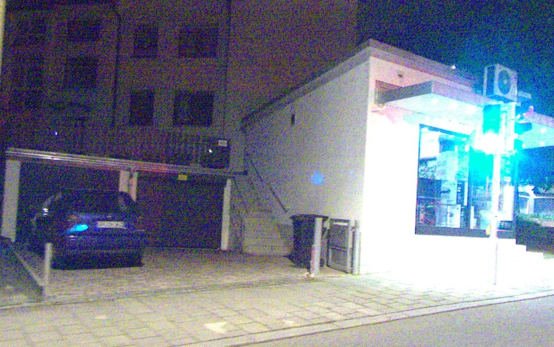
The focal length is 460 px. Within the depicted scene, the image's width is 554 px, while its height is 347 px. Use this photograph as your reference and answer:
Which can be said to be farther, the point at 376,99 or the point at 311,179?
the point at 311,179

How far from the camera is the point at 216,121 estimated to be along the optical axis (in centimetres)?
1803

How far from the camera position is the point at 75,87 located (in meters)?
18.5

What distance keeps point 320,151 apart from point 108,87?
11.4 metres

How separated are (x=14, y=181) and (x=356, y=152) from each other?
836cm

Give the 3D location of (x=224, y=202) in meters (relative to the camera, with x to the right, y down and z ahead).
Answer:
(-1.58, 0.82, 13.61)

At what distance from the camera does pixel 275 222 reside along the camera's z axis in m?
13.1

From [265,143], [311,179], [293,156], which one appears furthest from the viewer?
[265,143]

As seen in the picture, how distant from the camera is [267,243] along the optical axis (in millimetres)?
12120

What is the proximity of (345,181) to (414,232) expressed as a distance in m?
1.85

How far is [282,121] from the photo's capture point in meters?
13.2

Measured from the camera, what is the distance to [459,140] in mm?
11519

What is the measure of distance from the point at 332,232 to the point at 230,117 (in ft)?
29.7

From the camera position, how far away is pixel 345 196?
958 centimetres

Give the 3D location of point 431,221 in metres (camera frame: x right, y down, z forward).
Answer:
(3.26, 1.00, 10.31)

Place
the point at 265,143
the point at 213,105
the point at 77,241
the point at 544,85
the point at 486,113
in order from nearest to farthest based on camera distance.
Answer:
the point at 77,241 → the point at 486,113 → the point at 265,143 → the point at 544,85 → the point at 213,105

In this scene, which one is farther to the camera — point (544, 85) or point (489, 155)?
point (544, 85)

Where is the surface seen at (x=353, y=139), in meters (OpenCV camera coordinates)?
(1.48, -0.64, 9.47)

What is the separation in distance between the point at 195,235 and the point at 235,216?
133 centimetres

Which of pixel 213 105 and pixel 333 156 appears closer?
pixel 333 156

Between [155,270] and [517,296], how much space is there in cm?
588

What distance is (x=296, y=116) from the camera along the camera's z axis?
40.2 feet

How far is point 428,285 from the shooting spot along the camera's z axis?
7879 millimetres
